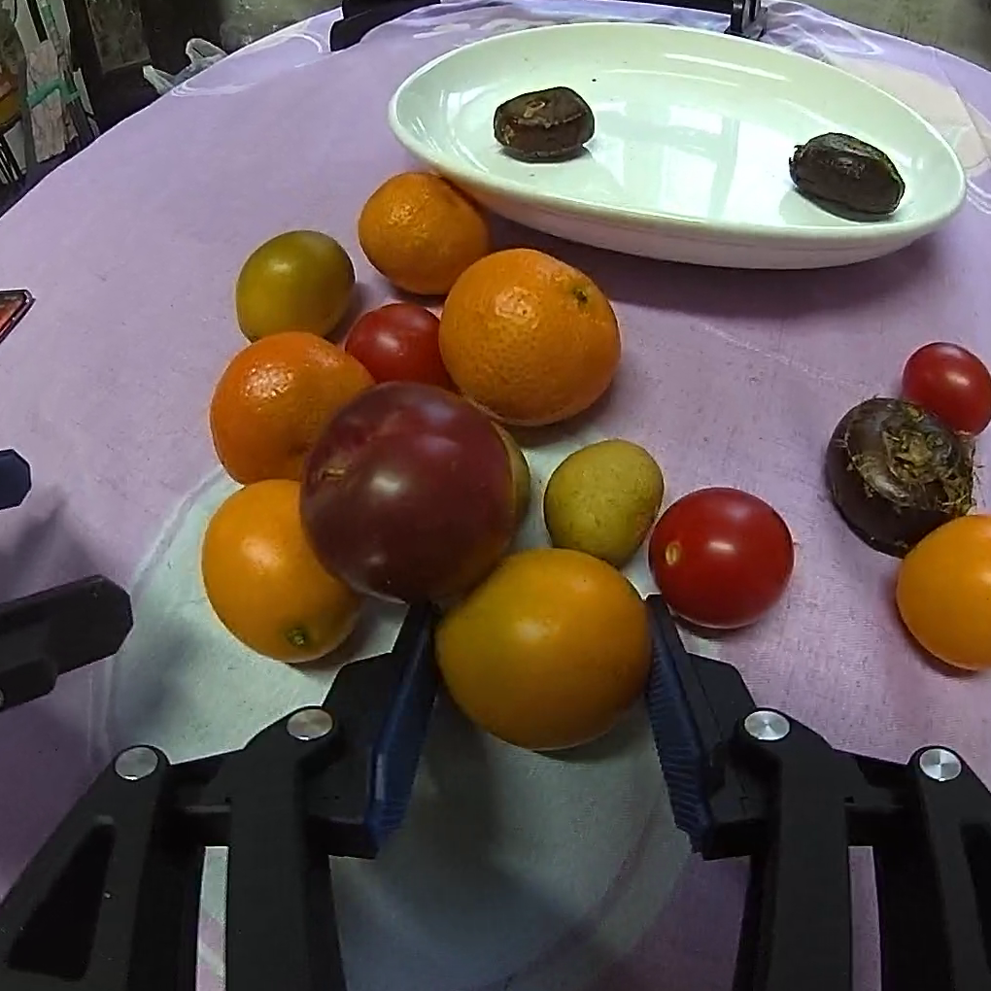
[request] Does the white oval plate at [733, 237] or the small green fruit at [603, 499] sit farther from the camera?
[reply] white oval plate
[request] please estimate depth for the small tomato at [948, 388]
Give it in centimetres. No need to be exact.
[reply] 14
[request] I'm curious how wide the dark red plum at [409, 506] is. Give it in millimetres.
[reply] 38
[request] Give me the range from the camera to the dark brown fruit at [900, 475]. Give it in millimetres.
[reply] 122
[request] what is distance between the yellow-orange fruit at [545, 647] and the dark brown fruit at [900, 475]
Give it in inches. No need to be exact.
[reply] 4
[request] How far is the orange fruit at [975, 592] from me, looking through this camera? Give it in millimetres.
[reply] 98
